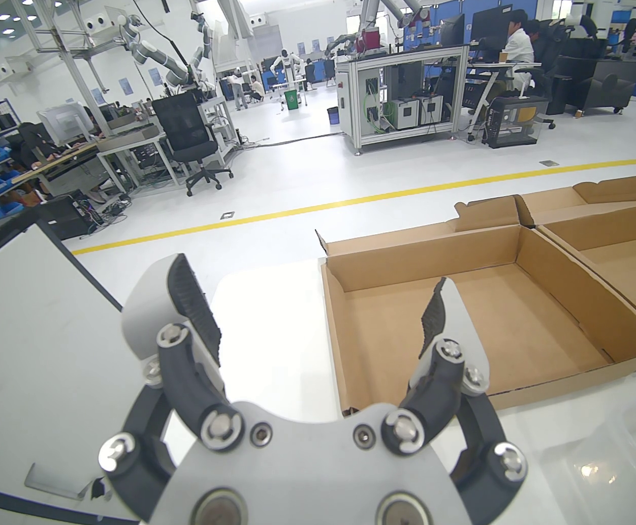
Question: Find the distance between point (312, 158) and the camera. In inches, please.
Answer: Around 120.8 in.

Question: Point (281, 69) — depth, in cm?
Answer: The depth is 546.7 cm.

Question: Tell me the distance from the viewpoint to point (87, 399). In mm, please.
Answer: 407 mm or so.

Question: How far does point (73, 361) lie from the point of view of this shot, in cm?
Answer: The depth is 39.6 cm.

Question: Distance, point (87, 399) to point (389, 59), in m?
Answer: About 3.297 m.

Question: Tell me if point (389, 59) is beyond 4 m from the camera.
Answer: No.

